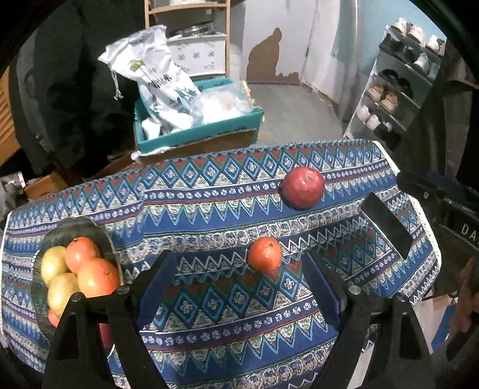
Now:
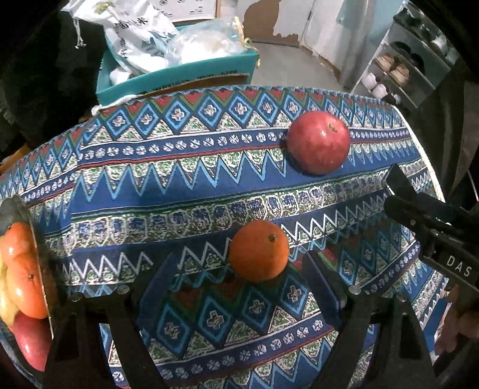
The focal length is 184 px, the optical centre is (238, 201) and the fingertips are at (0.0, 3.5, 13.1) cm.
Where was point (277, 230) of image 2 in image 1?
[275, 241]
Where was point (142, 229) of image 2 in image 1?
[195, 243]
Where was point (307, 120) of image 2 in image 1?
[293, 175]
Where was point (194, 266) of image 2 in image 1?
[227, 265]
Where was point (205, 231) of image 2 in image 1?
[233, 245]
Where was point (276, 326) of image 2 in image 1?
[278, 304]
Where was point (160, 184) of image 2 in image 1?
[204, 217]
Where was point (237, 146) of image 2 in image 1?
[251, 193]
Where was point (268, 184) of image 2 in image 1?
[271, 217]
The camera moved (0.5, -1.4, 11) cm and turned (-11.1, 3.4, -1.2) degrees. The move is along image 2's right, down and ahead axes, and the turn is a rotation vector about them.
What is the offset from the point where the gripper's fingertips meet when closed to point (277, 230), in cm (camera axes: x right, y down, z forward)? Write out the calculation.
In image 1: (275, 241)
Lens distortion: small
With the camera's turn undone = (275, 241) rotated by (11.1, -3.4, 1.2) degrees = (263, 205)
Disparity in y = 205 - 230 = -25 px
Pixels from centre = 205 - 201 = 4 px
Depth = (focal length · move down - pixels from centre · move ahead) / disparity = (184 · (-1.4) - 4 · 11) / (-25) = (-257.6 - 44) / (-25) = -301.6 / (-25) = 12.1 cm
Right of the camera = (x - centre x) · depth / focal length = (277 - 238) · 12.1 / 184 = 2.6 cm
Down from the camera = (y - centre y) · depth / focal length = (230 - 201) · 12.1 / 184 = 1.9 cm
Offset = (right, down, depth) - fingertips = (2.6, 1.9, 12.1) - (0.0, 3.5, 13.1) = (2.6, -1.6, -1.0) cm
Between the fingers? maybe
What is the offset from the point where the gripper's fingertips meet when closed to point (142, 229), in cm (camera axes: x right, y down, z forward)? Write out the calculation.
In image 1: (195, 243)
Lens distortion: too large to triangulate
Depth by eye ≈ 13.5 cm
Right of the camera ≈ -7.9 cm
Down from the camera ≈ 2.3 cm
Offset = (right, down, depth) - fingertips = (-7.9, 2.3, 13.5) - (0.0, 3.5, 13.1) = (-7.9, -1.2, 0.4) cm
Between the fingers? no
